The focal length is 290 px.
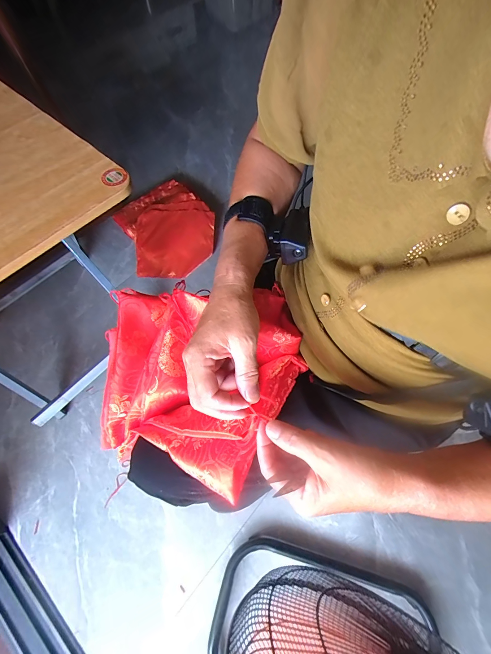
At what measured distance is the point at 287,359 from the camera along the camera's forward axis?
370 mm

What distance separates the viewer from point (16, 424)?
2.500 feet

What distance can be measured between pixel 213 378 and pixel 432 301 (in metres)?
0.18

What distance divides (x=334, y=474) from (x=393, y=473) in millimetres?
44

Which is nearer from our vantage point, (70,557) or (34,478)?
(70,557)

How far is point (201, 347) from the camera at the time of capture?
25.7 cm

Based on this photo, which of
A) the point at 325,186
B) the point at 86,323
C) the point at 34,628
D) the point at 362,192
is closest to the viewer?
the point at 362,192

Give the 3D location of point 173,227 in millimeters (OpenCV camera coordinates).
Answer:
(-243, -335, 966)

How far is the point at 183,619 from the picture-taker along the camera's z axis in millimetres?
608

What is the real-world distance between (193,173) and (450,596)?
1.40m

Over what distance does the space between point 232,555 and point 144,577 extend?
203mm

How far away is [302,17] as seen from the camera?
0.696 ft

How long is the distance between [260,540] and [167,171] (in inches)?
52.39

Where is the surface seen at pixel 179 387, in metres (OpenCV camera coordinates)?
(-0.086, 0.079, 0.377)

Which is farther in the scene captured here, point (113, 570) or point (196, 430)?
point (113, 570)

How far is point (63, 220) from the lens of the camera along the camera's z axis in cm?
41.6

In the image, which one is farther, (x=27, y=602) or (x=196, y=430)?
(x=27, y=602)

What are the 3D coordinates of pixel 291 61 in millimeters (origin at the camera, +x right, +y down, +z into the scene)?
(38, -218, 236)

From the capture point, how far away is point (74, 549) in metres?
0.65

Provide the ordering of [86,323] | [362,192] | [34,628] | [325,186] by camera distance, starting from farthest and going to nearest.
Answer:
[86,323] → [34,628] → [325,186] → [362,192]

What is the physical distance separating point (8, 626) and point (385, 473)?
2.845 feet

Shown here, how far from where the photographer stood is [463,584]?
25.08 inches

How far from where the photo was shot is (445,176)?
174 millimetres
